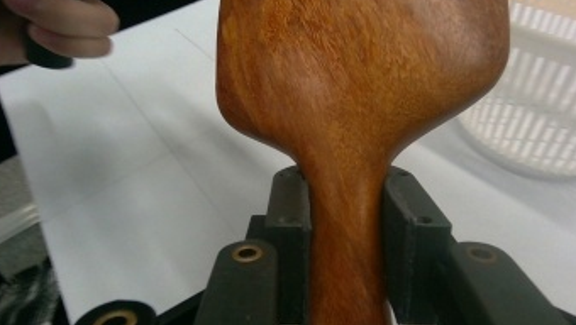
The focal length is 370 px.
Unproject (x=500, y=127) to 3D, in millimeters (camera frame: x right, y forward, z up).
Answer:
(143, 240, 23)

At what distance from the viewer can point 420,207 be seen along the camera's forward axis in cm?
7.4

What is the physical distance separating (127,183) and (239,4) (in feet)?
0.800

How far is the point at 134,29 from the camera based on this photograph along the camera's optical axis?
48.6 centimetres

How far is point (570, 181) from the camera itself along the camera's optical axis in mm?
236

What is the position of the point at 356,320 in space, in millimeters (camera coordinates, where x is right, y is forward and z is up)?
(15, 77, -34)

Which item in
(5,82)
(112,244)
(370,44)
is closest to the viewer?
(370,44)

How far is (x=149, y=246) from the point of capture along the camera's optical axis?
252 millimetres

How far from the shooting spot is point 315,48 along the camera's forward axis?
87 mm

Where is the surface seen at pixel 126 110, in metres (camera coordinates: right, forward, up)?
(-0.156, 0.366, 0.050)

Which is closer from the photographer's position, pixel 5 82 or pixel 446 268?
pixel 446 268

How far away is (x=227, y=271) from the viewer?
60 millimetres

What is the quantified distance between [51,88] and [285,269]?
44.0 centimetres

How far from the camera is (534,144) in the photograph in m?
0.226

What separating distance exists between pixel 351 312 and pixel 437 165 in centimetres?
21.1

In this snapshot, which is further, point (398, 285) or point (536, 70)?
point (536, 70)

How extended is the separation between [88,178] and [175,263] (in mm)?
123

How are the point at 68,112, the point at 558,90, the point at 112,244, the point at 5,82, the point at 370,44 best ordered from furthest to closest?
the point at 5,82, the point at 68,112, the point at 112,244, the point at 558,90, the point at 370,44

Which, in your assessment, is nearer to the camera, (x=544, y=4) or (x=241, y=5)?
(x=241, y=5)

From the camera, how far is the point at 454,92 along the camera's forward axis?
8.6 centimetres

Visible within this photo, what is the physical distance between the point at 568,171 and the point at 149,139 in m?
0.321

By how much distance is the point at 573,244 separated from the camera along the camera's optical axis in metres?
0.206
